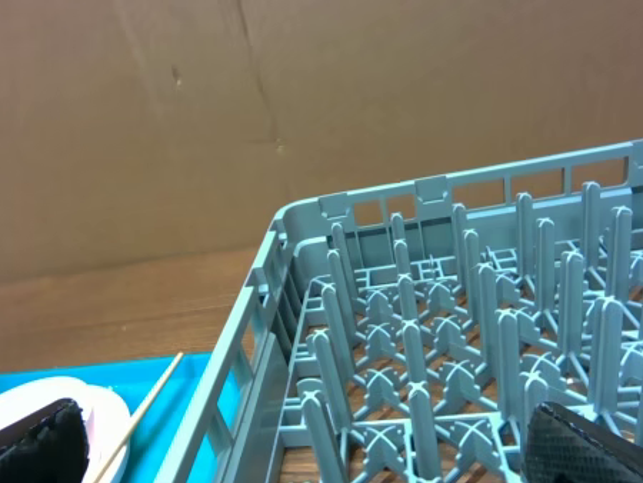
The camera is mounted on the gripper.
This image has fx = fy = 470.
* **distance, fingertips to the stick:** 324 millimetres
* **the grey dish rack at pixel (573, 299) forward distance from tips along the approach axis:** 193 millimetres
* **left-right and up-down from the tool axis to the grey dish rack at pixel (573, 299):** right 175 millimetres, down 81 millimetres
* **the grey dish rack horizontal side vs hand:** right
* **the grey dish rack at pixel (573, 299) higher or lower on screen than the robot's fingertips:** higher
